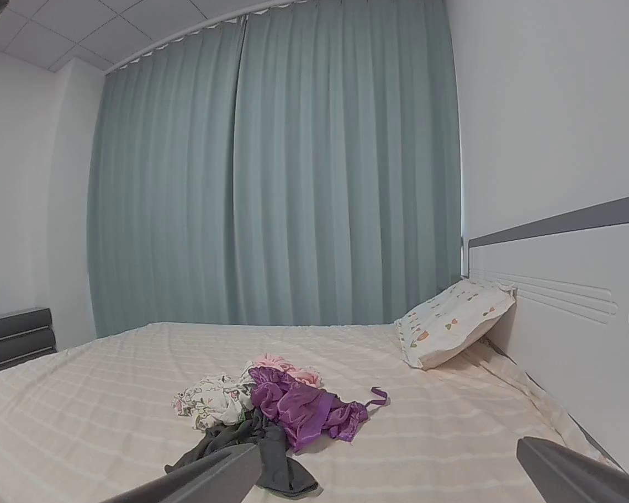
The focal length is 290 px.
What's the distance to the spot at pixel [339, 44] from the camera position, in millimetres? About 1950 mm.
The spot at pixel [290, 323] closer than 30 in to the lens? no
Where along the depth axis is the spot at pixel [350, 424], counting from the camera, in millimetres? Roughly 527 mm from the viewpoint.
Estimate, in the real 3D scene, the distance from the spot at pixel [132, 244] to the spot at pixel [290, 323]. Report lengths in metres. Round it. I get 1.63 m.
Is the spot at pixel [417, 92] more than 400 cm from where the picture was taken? no
